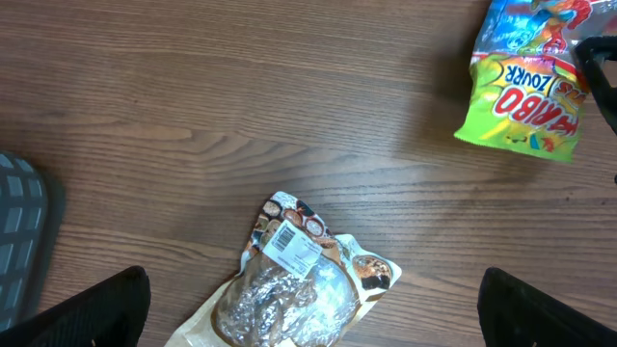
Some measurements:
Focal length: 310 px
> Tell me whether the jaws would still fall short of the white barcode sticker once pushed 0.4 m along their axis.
no
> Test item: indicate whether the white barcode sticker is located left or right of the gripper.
left
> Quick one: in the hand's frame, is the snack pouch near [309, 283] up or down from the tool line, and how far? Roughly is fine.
down 0.15 m
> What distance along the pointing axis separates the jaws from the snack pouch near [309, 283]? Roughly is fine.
around 0.15 m
